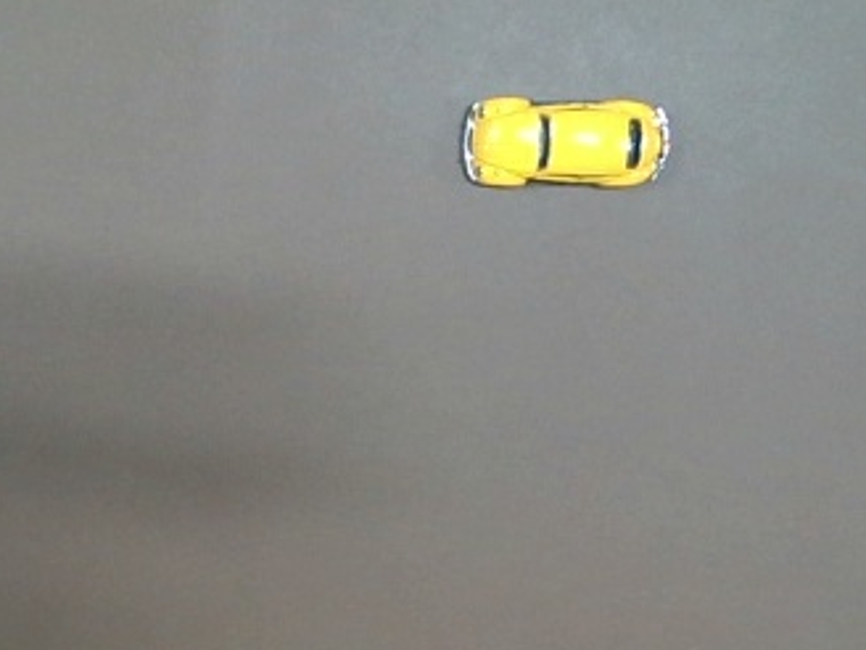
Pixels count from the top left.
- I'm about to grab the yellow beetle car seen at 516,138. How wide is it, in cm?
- Approx. 4.1 centimeters
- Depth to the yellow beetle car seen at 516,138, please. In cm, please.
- Approx. 54.8 centimeters
